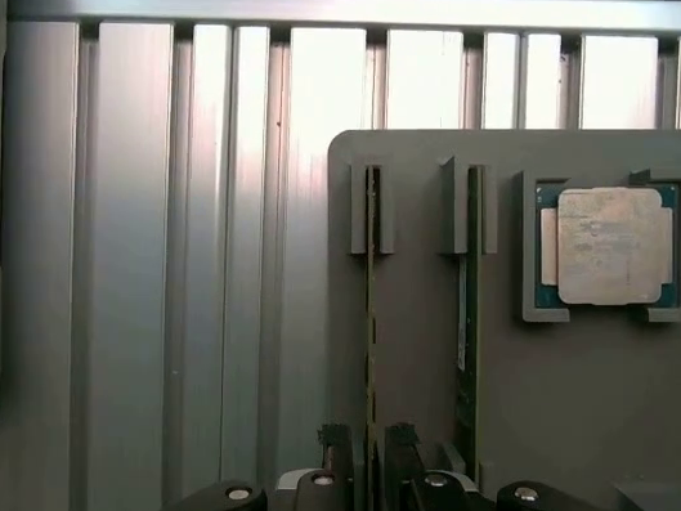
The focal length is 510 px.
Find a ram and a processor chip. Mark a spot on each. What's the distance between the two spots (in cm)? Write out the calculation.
Ram: pixel (371, 326), depth ≈ 18.1 cm
Processor chip: pixel (605, 246), depth ≈ 18.6 cm
Difference in the image plane ≈ 9.1 cm
Depth difference = 18.6 − 18.1 = 0.5 cm
Straight-line distance = √(difference in the image plane² + depth difference²) = √(9.1² + 0.5²) = 9.1 cm
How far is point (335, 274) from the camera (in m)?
0.204
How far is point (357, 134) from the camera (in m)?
0.203
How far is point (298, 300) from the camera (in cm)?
20.8
